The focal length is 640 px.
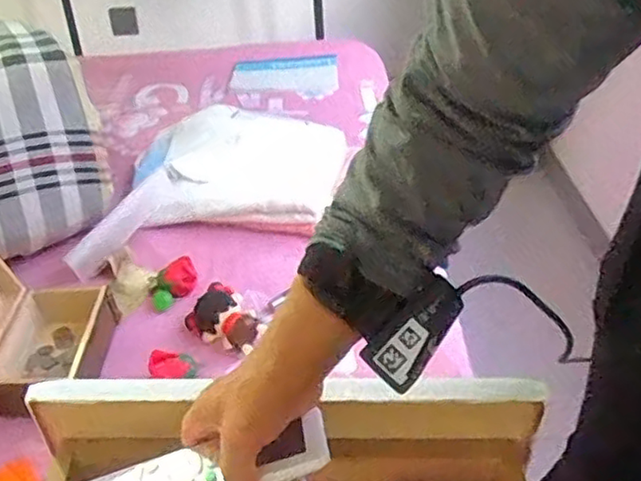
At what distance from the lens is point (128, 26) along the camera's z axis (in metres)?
1.980

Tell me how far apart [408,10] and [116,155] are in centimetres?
140.6

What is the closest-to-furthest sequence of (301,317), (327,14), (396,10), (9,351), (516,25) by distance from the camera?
(516,25) → (301,317) → (9,351) → (327,14) → (396,10)

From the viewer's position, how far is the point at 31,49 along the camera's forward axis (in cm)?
83.3

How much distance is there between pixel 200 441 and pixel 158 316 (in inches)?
12.51

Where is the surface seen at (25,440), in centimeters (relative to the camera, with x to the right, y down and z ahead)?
(-29.6, 20.1, 61.1)

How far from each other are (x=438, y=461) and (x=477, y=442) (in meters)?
0.032

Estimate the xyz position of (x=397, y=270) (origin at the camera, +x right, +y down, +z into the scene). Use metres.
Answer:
(0.045, 0.018, 0.388)

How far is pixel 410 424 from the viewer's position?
0.501 metres

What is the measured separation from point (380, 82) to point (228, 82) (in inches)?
11.33

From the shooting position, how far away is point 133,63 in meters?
1.295

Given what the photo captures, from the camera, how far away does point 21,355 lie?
2.218 ft

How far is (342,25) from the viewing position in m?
1.919

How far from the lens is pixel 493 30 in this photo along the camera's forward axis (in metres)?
0.292

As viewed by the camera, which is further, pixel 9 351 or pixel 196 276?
pixel 196 276

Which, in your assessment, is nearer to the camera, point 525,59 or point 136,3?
point 525,59

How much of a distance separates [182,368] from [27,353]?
184 millimetres

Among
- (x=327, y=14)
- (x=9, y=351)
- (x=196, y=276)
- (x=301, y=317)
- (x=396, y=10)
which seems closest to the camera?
(x=301, y=317)

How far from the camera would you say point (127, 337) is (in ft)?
2.319

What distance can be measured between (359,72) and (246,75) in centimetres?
21.5

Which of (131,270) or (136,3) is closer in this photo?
(131,270)

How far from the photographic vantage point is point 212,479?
41.1 cm

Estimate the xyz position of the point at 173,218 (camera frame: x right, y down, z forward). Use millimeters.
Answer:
(-200, -29, 845)
